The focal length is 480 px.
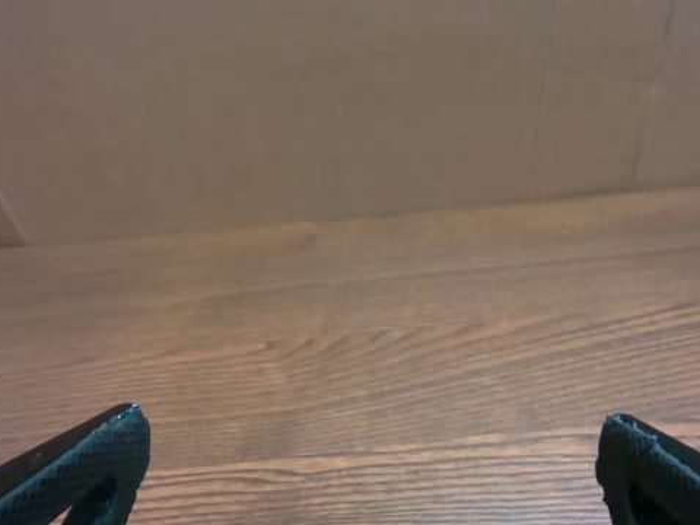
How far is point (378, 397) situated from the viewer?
0.339m

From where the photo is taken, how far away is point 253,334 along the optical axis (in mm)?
423

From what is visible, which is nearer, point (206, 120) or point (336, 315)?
point (336, 315)

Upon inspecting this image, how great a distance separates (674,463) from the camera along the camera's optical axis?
7.0 cm

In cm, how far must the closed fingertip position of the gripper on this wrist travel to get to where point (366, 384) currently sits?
26.2

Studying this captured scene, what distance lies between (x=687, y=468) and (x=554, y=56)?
56.0cm

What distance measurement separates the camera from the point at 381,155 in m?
0.584

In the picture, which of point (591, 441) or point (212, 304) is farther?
point (212, 304)

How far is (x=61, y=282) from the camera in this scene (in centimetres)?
54.9

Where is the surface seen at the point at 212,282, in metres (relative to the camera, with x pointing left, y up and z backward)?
(0.146, -0.021, -0.514)

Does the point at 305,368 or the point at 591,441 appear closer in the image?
the point at 591,441

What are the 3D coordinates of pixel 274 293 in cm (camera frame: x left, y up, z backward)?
(7.4, -3.1, -47.9)

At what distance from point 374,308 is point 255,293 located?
126mm

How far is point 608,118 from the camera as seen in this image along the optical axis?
567mm

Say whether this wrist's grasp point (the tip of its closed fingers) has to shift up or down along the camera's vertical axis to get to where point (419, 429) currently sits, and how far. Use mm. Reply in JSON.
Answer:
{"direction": "down", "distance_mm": 76}

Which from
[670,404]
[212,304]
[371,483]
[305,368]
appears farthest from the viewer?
[212,304]

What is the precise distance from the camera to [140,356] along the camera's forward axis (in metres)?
0.410

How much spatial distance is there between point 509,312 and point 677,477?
1.161 feet

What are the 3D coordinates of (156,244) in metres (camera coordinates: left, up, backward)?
(0.244, 0.023, -0.612)

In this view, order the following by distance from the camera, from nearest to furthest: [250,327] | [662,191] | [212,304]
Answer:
[250,327] → [212,304] → [662,191]

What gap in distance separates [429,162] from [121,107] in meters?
0.364

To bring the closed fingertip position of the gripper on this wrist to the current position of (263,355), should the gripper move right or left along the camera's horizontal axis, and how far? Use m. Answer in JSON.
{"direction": "left", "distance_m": 0.076}

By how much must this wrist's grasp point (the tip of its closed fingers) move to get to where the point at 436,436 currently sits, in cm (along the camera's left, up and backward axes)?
(-5.2, -7.9, -20.7)

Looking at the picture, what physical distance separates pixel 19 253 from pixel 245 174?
0.315 metres

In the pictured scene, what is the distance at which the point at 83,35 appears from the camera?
1.659 ft

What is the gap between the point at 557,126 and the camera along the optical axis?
1.871 ft

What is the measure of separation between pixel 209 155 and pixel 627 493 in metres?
0.571
